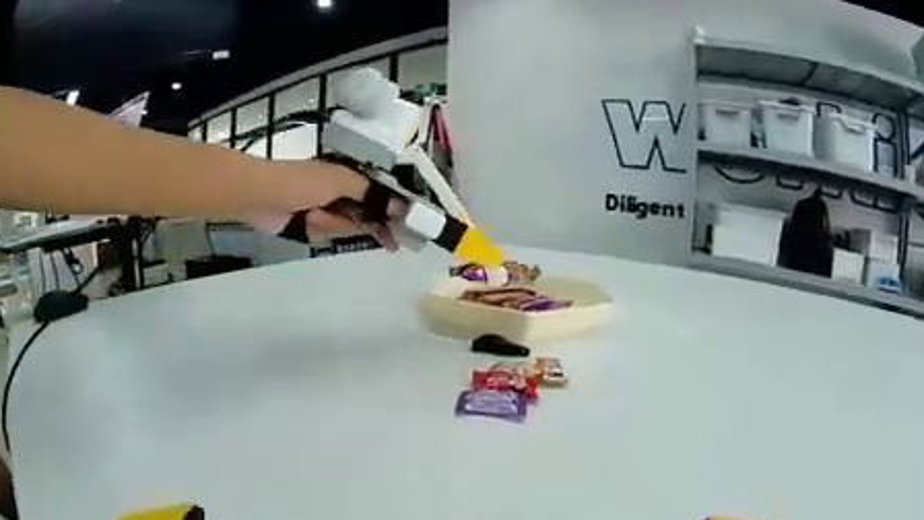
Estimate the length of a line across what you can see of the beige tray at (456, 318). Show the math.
Real size ≈ 18.4 cm
Opposite edges: (421, 314), (611, 309)
Apparent size = √((611 − 421)² + (314 − 309)²) = 190 px
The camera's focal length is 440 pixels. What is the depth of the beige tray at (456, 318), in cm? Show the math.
Depth = focal length × real size ÷ apparent size = 440 × 18.4 ÷ 190 = 42.6 cm
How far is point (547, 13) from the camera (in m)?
2.27
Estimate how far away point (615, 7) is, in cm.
206.2
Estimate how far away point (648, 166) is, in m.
2.29
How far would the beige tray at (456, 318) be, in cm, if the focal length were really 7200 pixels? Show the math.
Depth = focal length × real size ÷ apparent size = 7200 × 18.4 ÷ 190 = 697.3 cm
